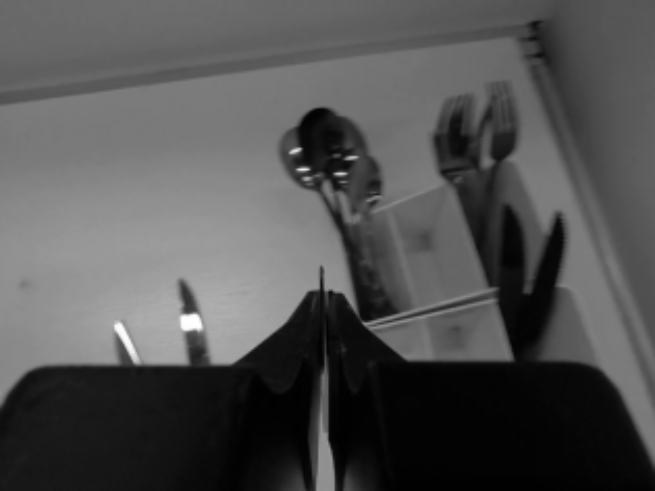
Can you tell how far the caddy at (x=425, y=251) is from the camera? 419 mm
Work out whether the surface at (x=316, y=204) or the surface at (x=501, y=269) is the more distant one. the surface at (x=316, y=204)
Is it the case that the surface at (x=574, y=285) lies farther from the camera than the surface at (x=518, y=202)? yes
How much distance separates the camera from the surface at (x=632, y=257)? 427 mm
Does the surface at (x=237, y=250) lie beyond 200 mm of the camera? yes
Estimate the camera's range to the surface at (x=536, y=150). 459 mm
